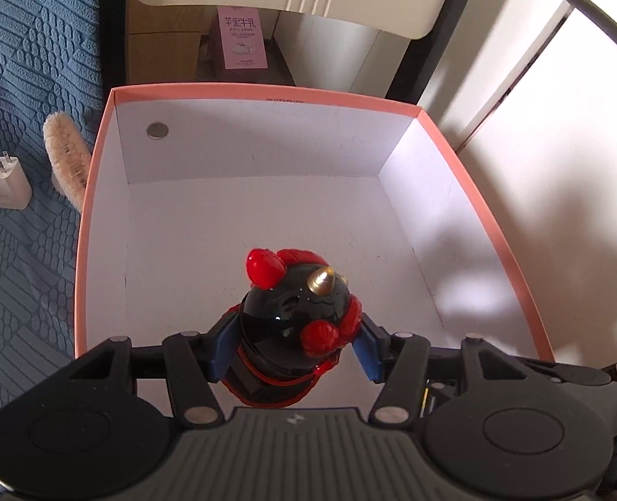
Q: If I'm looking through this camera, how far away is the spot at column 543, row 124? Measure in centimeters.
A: 26.9
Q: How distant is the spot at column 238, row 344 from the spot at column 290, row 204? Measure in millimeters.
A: 205
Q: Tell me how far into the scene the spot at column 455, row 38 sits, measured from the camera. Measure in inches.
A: 13.0
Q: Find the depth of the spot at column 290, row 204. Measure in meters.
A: 0.314
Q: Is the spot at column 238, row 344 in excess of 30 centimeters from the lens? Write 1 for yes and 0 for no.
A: 0
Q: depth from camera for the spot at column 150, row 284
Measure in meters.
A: 0.232
